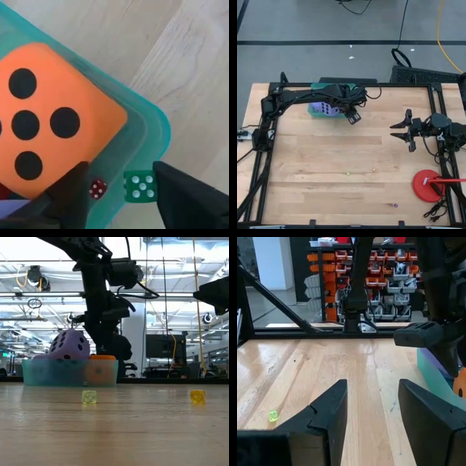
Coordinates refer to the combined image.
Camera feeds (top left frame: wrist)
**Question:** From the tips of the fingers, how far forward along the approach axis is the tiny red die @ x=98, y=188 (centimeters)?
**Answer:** 7 cm.

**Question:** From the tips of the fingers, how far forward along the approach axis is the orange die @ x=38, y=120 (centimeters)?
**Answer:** 2 cm.

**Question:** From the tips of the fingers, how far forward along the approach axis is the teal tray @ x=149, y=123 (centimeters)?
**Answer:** 9 cm.

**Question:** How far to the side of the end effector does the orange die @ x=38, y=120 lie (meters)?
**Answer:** From here, 0.04 m to the left.

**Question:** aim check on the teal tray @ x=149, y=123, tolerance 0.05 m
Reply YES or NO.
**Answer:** YES.

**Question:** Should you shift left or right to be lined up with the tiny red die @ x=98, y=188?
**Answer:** The tiny red die @ x=98, y=188? left.

